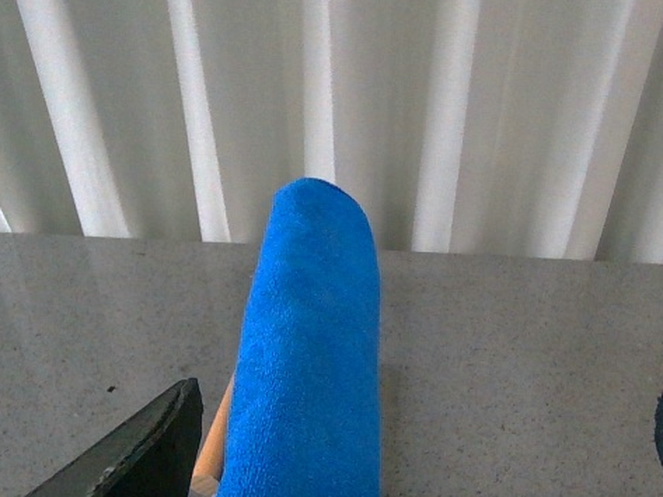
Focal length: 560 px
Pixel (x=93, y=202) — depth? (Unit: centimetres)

about 73.8 cm

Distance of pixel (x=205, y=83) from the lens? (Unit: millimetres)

about 630 mm

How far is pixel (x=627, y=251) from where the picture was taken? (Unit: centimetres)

about 71.9 cm

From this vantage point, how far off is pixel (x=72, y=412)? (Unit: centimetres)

about 47.8 cm

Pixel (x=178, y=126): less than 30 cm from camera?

no

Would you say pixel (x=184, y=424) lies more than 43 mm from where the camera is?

yes

